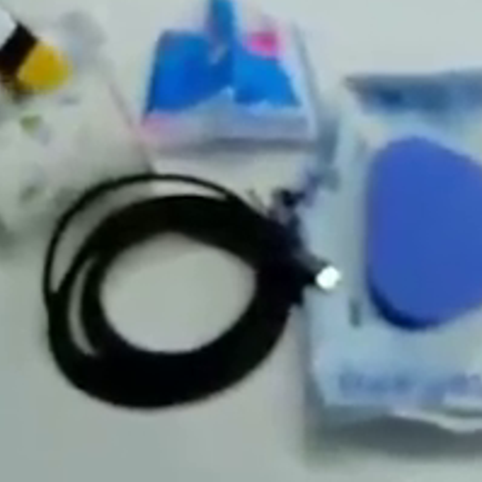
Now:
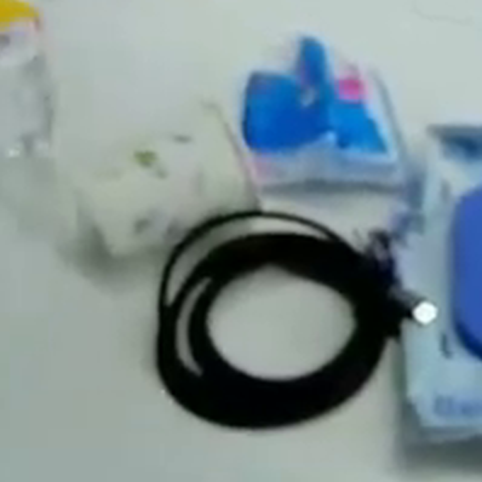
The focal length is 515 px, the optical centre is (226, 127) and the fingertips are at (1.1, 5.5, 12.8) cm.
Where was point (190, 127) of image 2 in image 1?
[77, 88]
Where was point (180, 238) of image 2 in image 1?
[68, 205]
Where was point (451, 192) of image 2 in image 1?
[367, 146]
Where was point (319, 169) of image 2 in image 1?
[226, 126]
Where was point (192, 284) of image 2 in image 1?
[84, 254]
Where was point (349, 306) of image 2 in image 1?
[251, 272]
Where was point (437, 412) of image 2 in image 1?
[342, 390]
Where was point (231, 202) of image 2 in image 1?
[119, 164]
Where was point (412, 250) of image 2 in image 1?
[322, 210]
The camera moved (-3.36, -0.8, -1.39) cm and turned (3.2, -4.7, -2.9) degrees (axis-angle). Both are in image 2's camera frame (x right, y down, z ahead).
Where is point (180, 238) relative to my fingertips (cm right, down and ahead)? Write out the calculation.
In image 1: (68, 205)
Lens distortion: small
Without the rotation = (68, 205) rotated by (-3.2, 4.7, 2.9) degrees = (108, 226)
Disparity in x = 108 - 180 = -72 px
Pixels from centre = 108 - 226 = -118 px
Depth = (focal length * move right - pixels from centre * move ahead) / disparity = (515 * (-3.36) - (-118) * (-1.39)) / (-72) = (-1730.4 - 164.02) / (-72) = -1894.42 / (-72) = 26.3 cm
Right of the camera ~ -2.4 cm
Down from the camera ~ 5.8 cm
Offset = (right, down, depth) - fingertips = (-2.4, 5.8, 26.3) - (1.1, 5.5, 12.8) = (-3.5, 0.3, 13.5) cm
Would the fingertips close on that exact spot? no
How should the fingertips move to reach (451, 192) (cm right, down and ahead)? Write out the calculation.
In image 1: (367, 146)
Lens distortion: too large to triangulate
Depth by eye ~ 28.0 cm
Right of the camera ~ 13.2 cm
Down from the camera ~ 3.8 cm
Offset = (right, down, depth) - fingertips = (13.2, 3.8, 28.0) - (1.1, 5.5, 12.8) = (12.1, -1.7, 15.2) cm
Would the fingertips close on that exact spot? no
